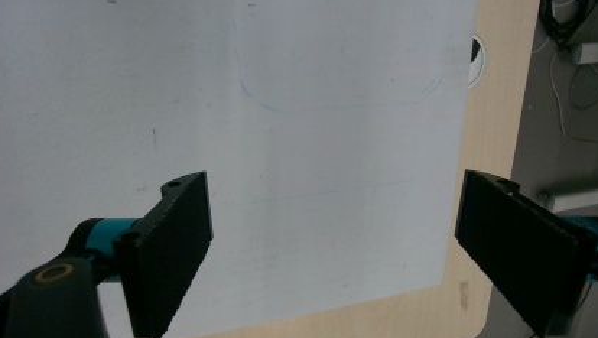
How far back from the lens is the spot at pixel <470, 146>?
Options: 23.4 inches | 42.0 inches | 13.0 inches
13.0 inches

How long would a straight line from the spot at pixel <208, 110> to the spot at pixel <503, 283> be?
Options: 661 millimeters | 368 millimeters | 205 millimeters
205 millimeters

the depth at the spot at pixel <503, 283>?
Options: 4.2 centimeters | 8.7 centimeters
8.7 centimeters

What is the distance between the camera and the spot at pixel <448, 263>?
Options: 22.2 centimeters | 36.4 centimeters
36.4 centimeters

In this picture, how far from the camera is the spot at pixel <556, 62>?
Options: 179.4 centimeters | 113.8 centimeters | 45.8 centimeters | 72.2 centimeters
113.8 centimeters

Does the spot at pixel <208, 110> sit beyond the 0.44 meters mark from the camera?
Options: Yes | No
No

